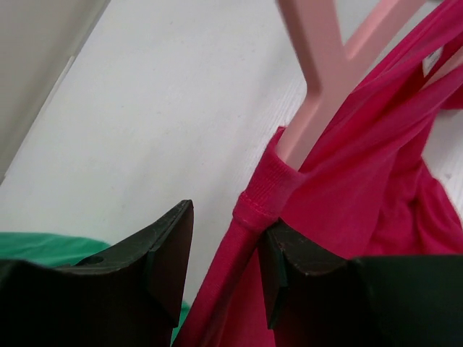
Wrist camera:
L/R offset to the green cloth seen at (x=47, y=249) from the tips? Give it in centimetres. A rough figure will do.

left 20

If I wanted my jaws lined up with the small white label, how far would I slide sideways? Give it in centimetres. A rough figure will do.

right 14

how much further forward from the jaw tips to the green cloth seen at (x=47, y=249)
Give it in centimetres. A rough figure will do. Just the number.

6

What is the remaining forward travel for the fingers to reach the small white label? Give it in centimetres. A rough figure will do. Just the number.

10

